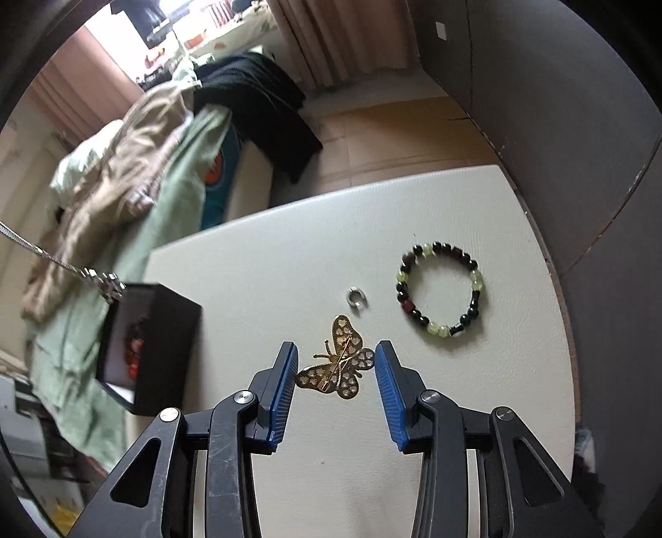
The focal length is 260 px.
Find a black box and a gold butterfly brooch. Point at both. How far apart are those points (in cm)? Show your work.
Black box: at (164, 318), depth ≈ 18.1 cm
Gold butterfly brooch: at (339, 376), depth ≈ 16.5 cm
Gap across the image ≈ 15.2 cm
Depth gap = 18.1 − 16.5 = 1.6 cm
Total distance = √(gap across the image² + depth gap²) = √(15.2² + 1.6²) = 15.3 cm
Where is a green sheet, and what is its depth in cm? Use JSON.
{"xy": [178, 215], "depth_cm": 37.8}
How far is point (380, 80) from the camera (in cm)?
109.4
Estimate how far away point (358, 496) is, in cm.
12.6
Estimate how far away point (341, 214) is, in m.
0.21
